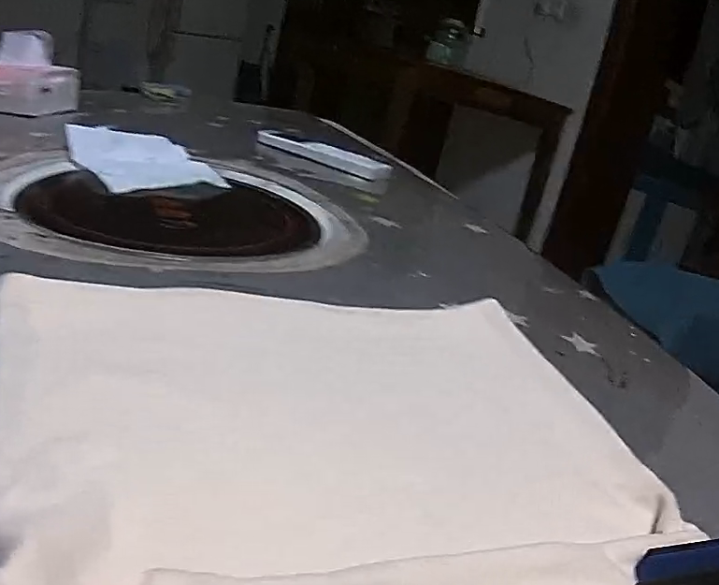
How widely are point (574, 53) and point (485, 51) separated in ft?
1.760

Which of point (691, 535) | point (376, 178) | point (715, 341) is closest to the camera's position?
point (691, 535)

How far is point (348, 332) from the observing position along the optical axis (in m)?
0.349

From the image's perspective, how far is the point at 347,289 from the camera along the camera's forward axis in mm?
430

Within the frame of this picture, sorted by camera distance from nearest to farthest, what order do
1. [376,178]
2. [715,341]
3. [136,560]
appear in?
[136,560] < [376,178] < [715,341]

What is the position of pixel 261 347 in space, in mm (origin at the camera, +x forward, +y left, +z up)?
(311, 44, -25)

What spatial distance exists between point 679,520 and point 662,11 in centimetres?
260.7

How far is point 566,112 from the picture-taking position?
8.396ft

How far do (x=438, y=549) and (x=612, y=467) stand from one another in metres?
0.121

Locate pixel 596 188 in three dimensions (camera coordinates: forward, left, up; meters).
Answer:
(2.586, -0.915, 0.435)

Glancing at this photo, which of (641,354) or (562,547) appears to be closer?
(562,547)

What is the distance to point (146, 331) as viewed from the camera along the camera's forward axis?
296 millimetres

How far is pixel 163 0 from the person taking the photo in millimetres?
4348

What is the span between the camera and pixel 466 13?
3241 millimetres

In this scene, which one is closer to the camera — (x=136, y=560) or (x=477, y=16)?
(x=136, y=560)

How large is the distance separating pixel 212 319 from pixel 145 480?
0.123 m

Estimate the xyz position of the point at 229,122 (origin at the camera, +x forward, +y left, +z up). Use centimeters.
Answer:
(90.7, 16.5, 23.3)

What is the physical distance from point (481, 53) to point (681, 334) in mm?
2105

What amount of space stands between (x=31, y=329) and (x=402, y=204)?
0.463m

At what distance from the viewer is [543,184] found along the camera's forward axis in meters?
2.682

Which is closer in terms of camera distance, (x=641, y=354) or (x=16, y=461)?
(x=16, y=461)

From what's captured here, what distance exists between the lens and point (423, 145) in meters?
3.384

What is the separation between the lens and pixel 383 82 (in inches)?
91.06
